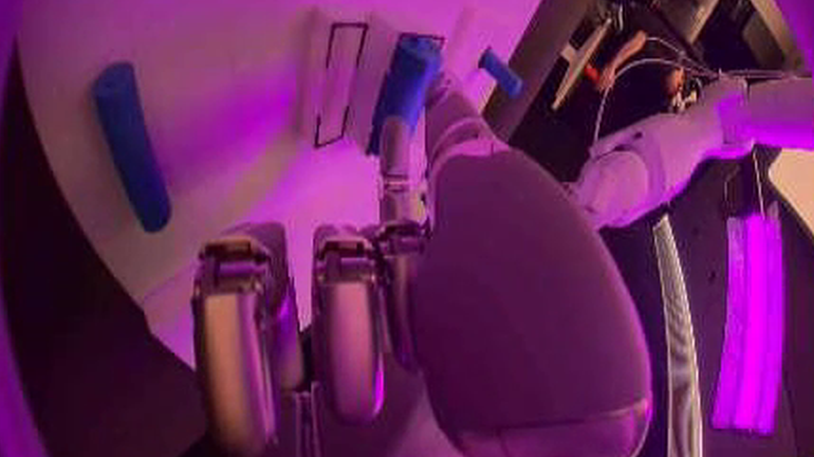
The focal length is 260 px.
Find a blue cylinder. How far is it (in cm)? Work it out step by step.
Pixel: (505, 78)
Edges: (481, 54), (519, 92)
Apparent size = √((519 - 481)² + (92 - 54)²) = 54 px
Real size ≈ 4.6 cm
Distance = focal length · real size / apparent size = 260 · 4.6 / 54 = 22.1 cm
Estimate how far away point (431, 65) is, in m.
0.125
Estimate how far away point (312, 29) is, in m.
0.094
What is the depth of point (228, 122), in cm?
8.4
